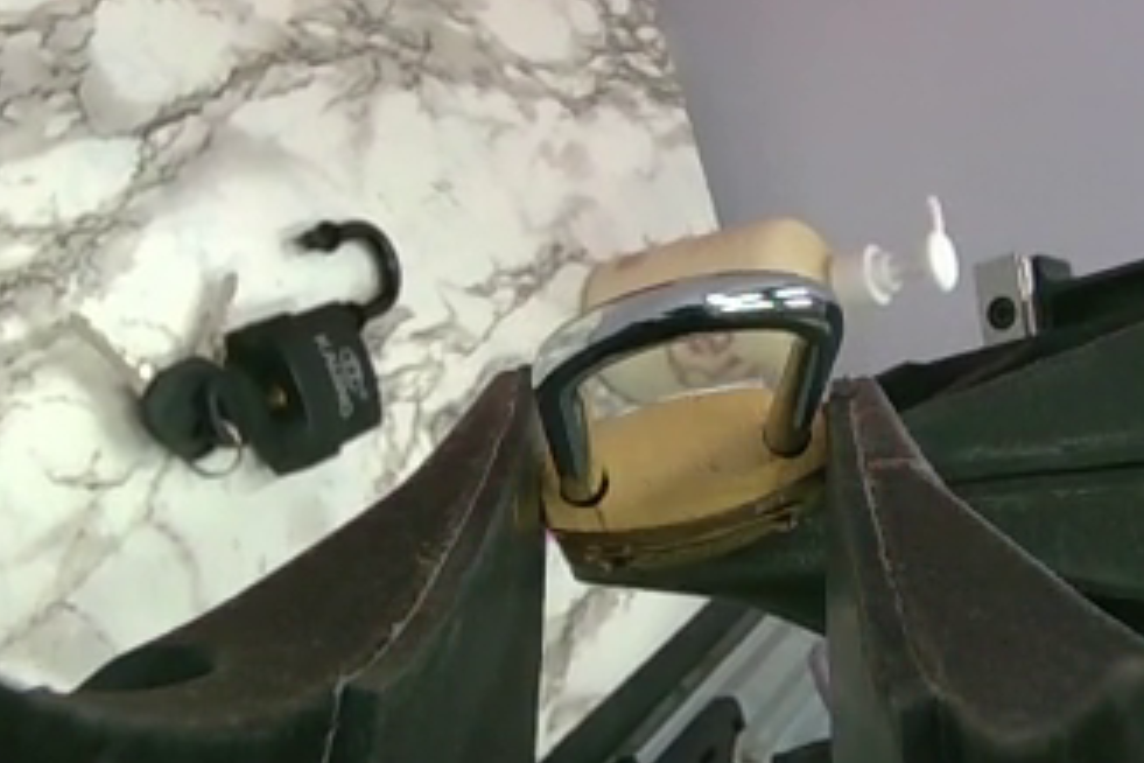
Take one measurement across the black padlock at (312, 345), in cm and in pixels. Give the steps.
Real span ≈ 5.5 cm
Edges: (228, 333), (370, 354)
Span in pixels = sqrt((370 - 228)^2 + (354 - 333)^2) = 144 px
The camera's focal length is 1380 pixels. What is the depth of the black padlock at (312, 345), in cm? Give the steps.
Distance from the camera = focal length * real span / span in pixels = 1380 * 5.5 / 144 = 52.7 cm
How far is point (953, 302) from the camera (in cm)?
85.4
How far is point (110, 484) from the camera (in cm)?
45.2
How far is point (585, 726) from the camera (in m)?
0.644
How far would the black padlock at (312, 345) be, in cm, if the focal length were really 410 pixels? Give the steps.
Distance from the camera = focal length * real span / span in pixels = 410 * 5.5 / 144 = 15.7 cm
